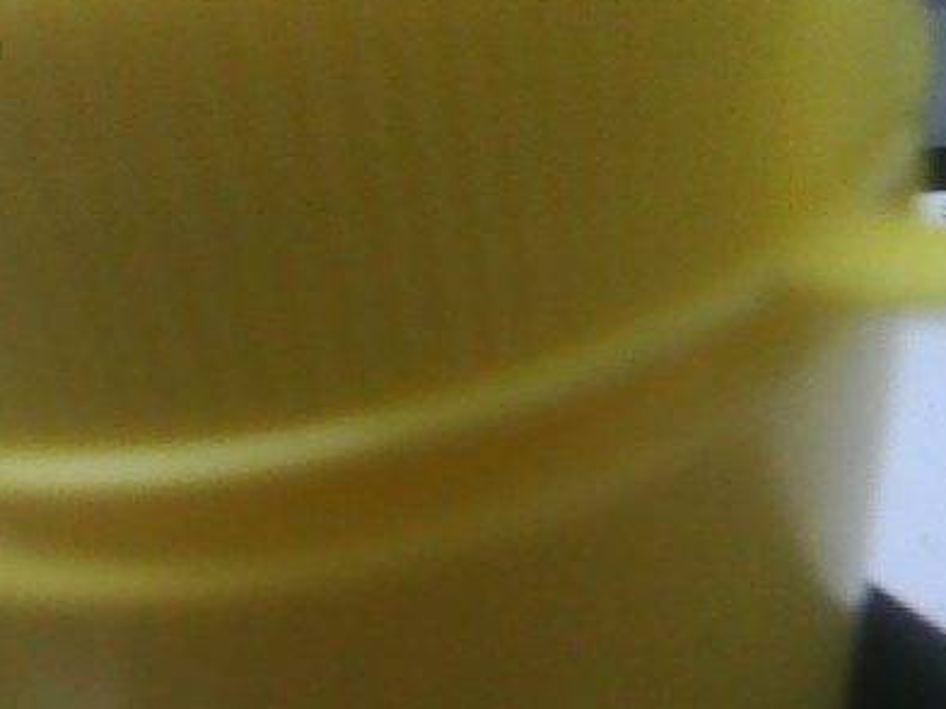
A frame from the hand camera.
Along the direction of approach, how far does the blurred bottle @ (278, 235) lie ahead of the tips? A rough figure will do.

9 cm

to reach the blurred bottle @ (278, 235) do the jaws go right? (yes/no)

No

